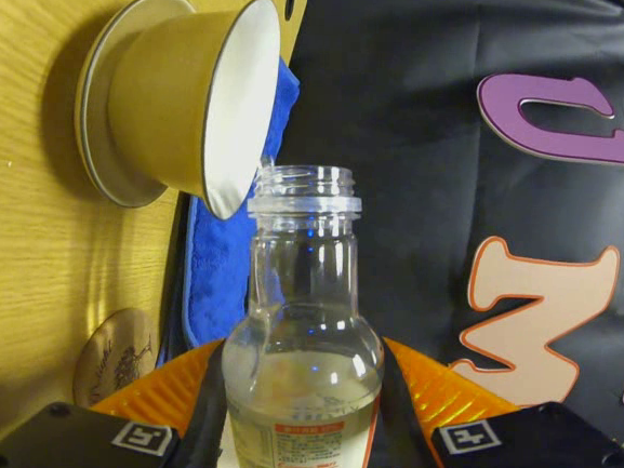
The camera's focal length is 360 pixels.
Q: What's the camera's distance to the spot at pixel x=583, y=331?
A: 450 mm
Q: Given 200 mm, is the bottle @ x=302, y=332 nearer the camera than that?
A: yes
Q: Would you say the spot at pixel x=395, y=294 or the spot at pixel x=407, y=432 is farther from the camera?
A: the spot at pixel x=395, y=294
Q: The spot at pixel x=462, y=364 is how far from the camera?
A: 469 mm
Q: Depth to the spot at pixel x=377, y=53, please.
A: 477 mm
